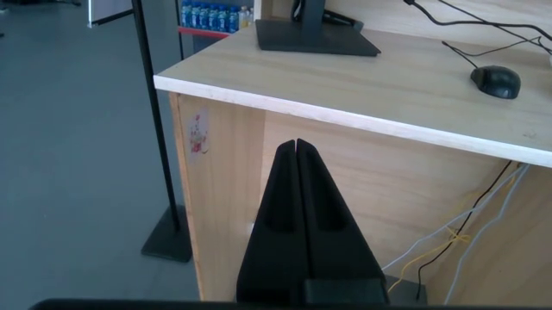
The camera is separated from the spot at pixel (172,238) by one hundred eighteen centimetres.
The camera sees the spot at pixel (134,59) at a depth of two hundred forty-seven centimetres.
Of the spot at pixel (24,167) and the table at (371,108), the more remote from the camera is the spot at pixel (24,167).
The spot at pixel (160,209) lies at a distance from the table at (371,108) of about one hundred twenty-four centimetres.
